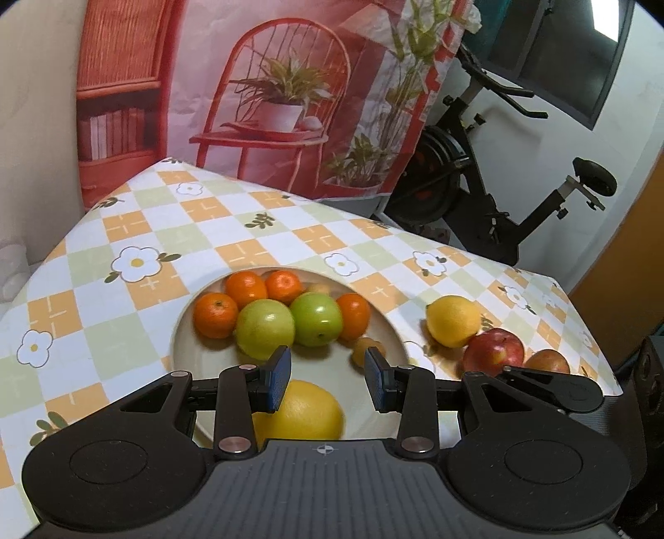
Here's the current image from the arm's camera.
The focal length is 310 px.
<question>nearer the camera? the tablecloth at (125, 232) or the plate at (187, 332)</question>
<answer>The plate.</answer>
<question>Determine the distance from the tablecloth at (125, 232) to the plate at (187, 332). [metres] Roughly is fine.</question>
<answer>0.18 m.</answer>
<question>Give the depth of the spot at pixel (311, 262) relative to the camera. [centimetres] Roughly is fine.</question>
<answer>37 cm.</answer>
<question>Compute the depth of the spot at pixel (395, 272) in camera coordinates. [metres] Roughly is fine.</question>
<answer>0.40 m.</answer>
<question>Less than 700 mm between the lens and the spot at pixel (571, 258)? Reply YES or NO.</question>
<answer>NO.</answer>
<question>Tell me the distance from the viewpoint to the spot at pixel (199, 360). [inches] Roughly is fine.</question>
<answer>9 in.</answer>
